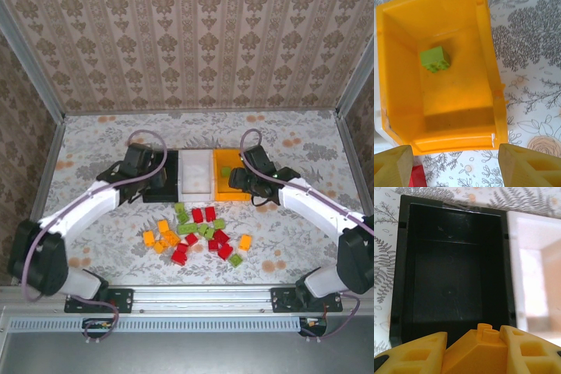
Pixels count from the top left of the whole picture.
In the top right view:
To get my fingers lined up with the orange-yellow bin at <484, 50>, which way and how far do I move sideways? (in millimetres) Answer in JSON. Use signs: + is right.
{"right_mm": 27}
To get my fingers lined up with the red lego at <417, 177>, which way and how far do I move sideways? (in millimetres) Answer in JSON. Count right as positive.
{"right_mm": -49}
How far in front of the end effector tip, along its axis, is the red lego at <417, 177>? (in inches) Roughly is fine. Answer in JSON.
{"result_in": 3}
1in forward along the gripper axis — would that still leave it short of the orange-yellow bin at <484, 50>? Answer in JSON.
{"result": true}
